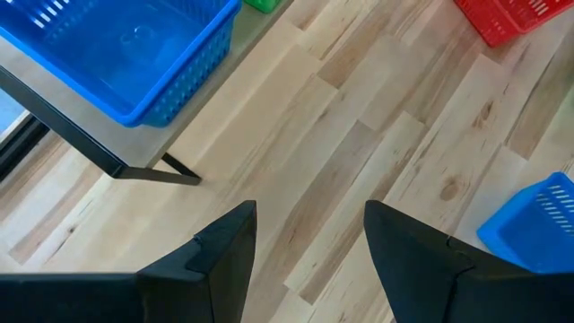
To bring the fingertips to the red basket seen at (503,18), the gripper must move 27 cm right, 11 cm up and 32 cm forward.
Aiming the tool tip at the blue basket seen at (134,50) without moving forward requires 14 cm left and 6 cm up.
Ignoring sideways offset, the blue basket seen at (134,50) is ahead of the fingertips along the gripper's pointing direction by 16 cm.
